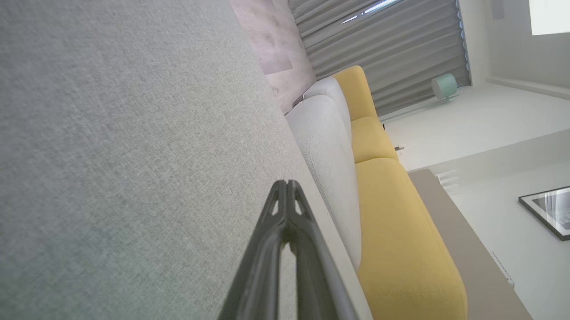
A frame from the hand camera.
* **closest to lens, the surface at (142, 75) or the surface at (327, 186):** the surface at (142, 75)
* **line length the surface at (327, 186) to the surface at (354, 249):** 0.29 metres
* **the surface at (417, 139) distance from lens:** 2.30 metres
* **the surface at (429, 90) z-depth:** 3.20 metres
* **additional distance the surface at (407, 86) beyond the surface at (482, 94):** 0.64 metres
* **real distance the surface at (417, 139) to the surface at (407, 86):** 1.40 metres
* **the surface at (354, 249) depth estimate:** 0.78 metres
